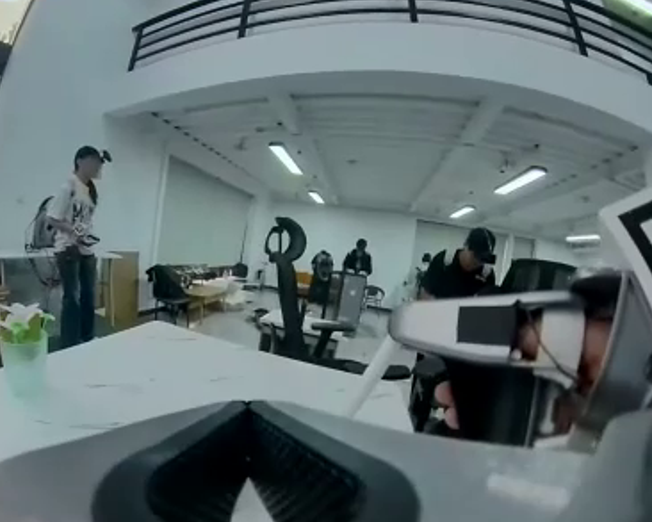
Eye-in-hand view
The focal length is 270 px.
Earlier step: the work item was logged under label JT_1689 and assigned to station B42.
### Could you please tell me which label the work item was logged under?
Label JT_1689

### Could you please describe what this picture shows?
A wide-angle view of a bright indoor workspace with a white table in front, a potted plant on the left, office chairs, and several people standing further back.

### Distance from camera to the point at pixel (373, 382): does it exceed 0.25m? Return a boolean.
False

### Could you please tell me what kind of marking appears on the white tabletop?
The white tabletop has thin, dark, vein-like streaks.

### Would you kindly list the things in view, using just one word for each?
Table, plant, pot, chairs, people, cap, backpack, railing, lights, gripper

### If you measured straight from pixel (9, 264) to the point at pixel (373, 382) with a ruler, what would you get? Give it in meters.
2.64m

